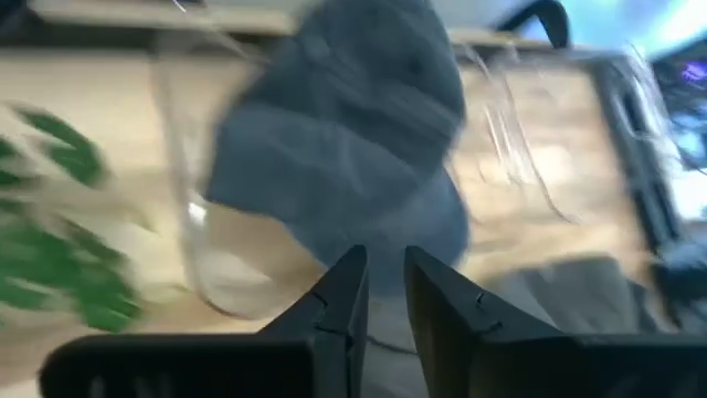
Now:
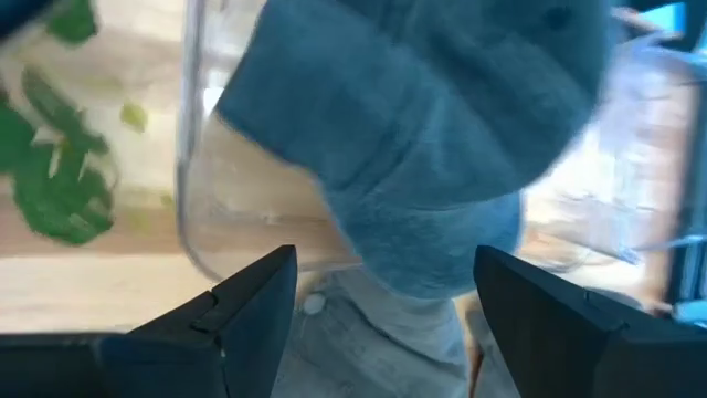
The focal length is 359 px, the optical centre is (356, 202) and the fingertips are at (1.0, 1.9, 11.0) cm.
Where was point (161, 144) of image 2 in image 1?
[168, 249]
